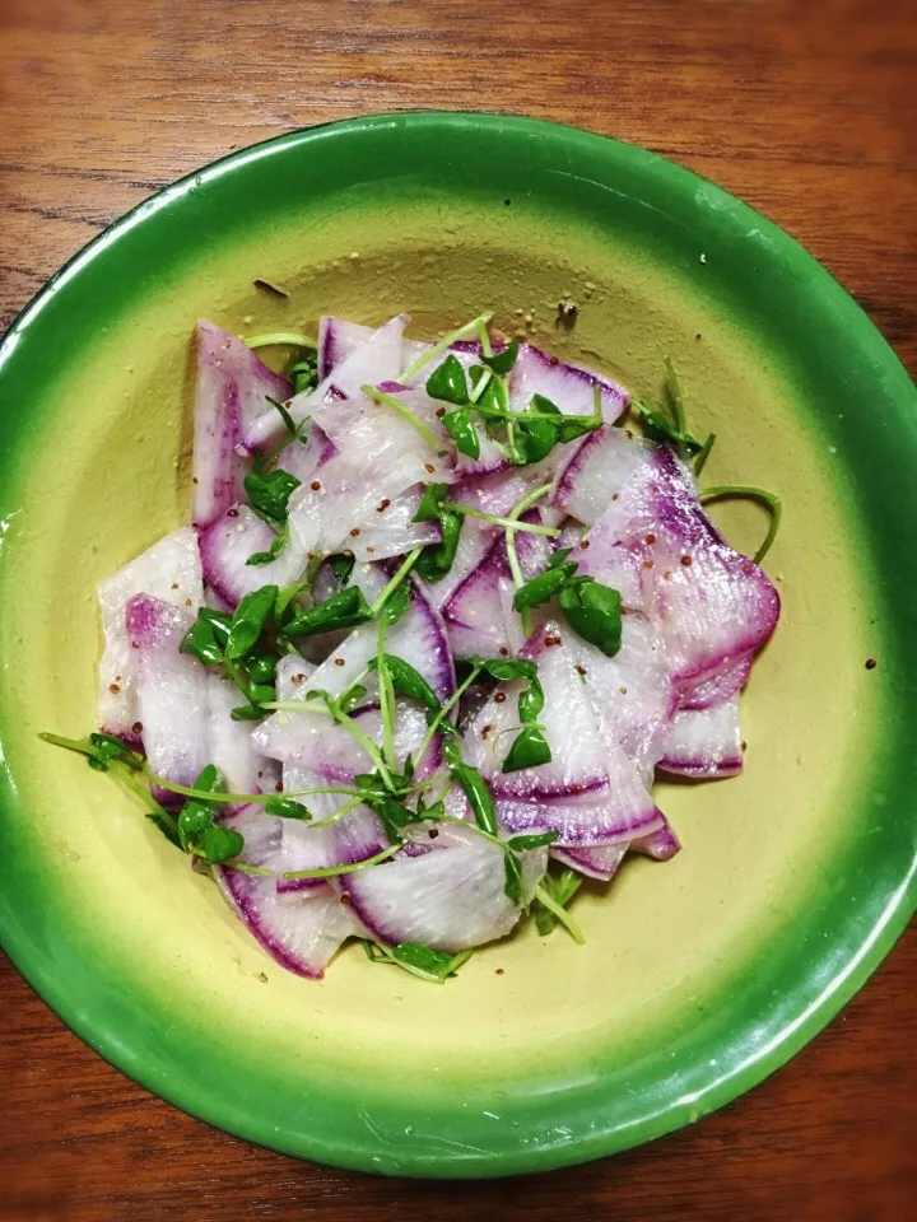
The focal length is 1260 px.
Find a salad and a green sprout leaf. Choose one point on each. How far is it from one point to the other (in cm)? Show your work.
Salad: pixel (424, 640), depth: about 24.9 cm
Green sprout leaf: pixel (331, 614), depth: about 24.8 cm
Gap across the image: about 1.9 cm
Depth gap = 24.9 - 24.8 = 0.1 cm
Straight-line distance = sqrt(gap across the image^2 + depth gap^2) = sqrt(1.9^2 + 0.1^2) = 1.9 cm
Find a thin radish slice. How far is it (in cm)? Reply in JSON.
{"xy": [694, 570], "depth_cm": 25.7}
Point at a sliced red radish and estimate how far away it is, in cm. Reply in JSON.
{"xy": [575, 764], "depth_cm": 24.5}
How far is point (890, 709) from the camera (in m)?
0.241
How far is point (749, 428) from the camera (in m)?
0.256
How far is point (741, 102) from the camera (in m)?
0.291
